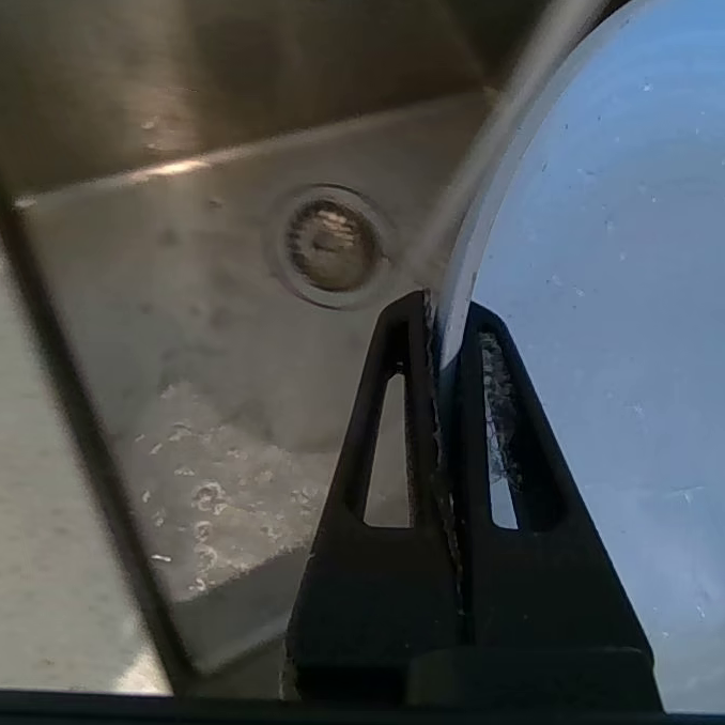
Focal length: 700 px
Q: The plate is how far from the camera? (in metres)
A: 0.182 m
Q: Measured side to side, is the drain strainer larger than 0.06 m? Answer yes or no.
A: yes
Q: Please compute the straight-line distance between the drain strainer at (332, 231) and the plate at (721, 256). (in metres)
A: 0.432 m
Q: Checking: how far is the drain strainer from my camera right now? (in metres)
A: 0.590 m
